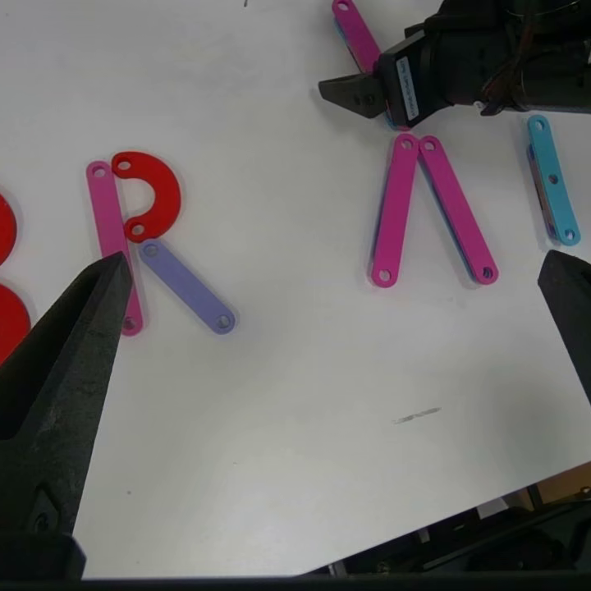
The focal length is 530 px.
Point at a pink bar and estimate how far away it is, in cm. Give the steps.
Location: (471, 243)
Edge pixels: (423, 137), (489, 283)
Span in the image = sqrt((489 - 423)^2 + (283 - 137)^2) = 160 px
Physical span: about 13.2 cm
Depth = focal length * physical span / span in the image = 530 * 13.2 / 160 = 43.7 cm
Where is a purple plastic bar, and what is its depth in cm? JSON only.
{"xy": [98, 171], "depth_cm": 38.5}
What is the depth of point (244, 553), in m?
0.347
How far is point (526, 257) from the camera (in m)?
0.440
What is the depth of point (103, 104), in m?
0.400
